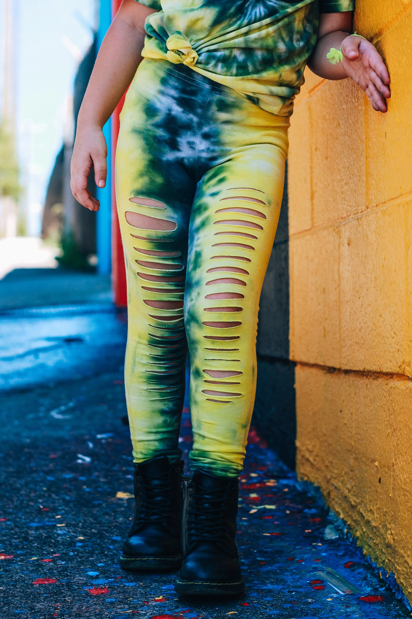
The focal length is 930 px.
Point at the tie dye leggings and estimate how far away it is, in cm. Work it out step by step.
Location: (196, 257)
Edge pixels: (193, 468), (196, 75)
Apparent size = √((196 − 193)² + (468 − 75)²) = 393 px
Real size ≈ 58.5 cm
Distance from the camera = focal length × real size / apparent size = 930 × 58.5 / 393 = 138.4 cm
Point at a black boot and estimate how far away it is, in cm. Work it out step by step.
Location: (210, 538)
Edge pixels: (209, 473), (209, 595)
Apparent size = 595 − 473 = 122 px
Real size ≈ 17.4 cm
Distance from the camera = focal length × real size / apparent size = 930 × 17.4 / 122 = 132.6 cm
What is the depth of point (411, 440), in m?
1.295
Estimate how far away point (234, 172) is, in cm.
136.2
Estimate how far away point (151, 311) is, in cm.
144.9
